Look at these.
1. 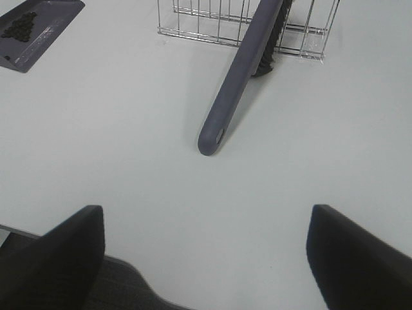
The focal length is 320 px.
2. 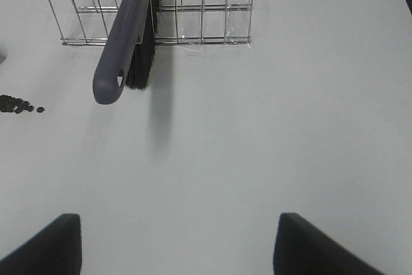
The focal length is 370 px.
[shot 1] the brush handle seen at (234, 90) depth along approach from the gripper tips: 314 millimeters.
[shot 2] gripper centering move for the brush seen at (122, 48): Left 51 millimeters and up 30 millimeters.
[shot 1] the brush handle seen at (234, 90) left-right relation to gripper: Right.
